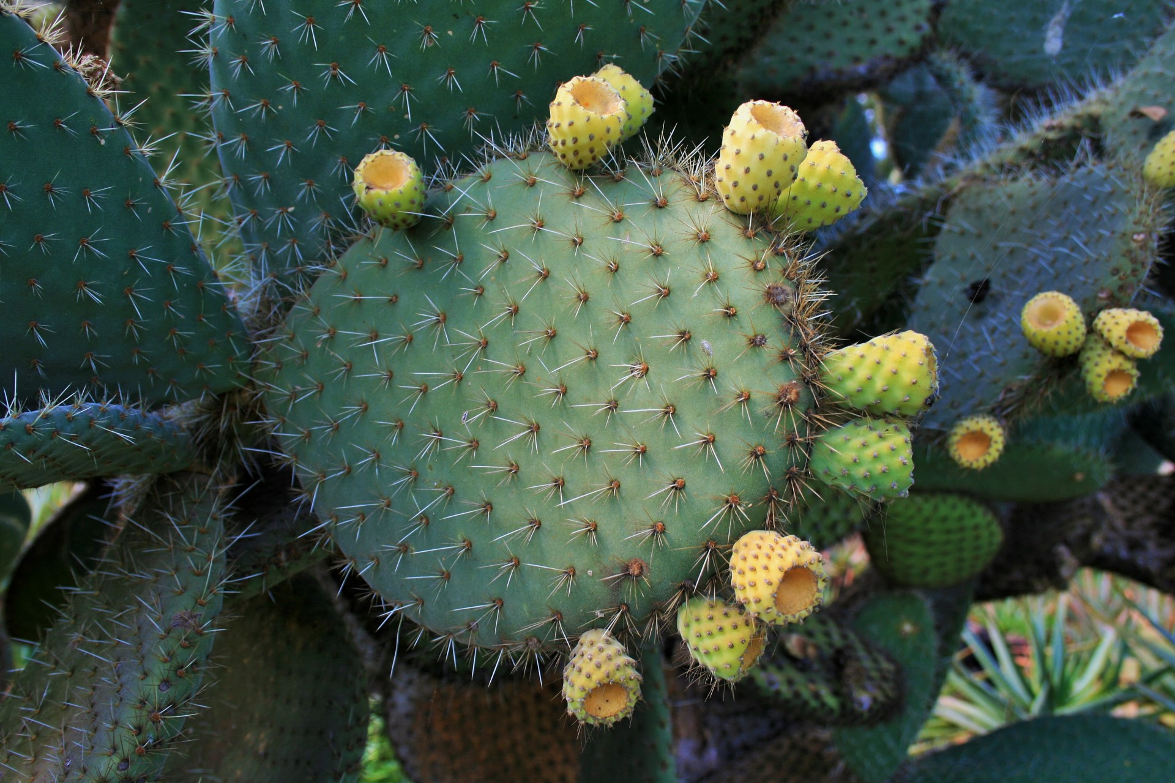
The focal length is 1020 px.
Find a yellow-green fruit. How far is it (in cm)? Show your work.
Location: (885, 375)
Opposite edges: (822, 375), (937, 375)
Size in pixels = 937 - 822 = 115 px
Real size: about 5.8 cm
Distance = focal length * real size / size in pixels = 1020 * 5.8 / 115 = 51.4 cm
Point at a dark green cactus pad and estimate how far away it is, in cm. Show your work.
Location: (548, 400)
Opposite edges: (303, 476), (816, 302)
Size in pixels = sqrt((816 - 303)^2 + (476 - 302)^2) = 542 px
Real size: about 30.2 cm
Distance = focal length * real size / size in pixels = 1020 * 30.2 / 542 = 56.8 cm
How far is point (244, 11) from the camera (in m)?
0.616
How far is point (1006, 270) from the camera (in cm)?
81.6
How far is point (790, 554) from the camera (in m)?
0.484
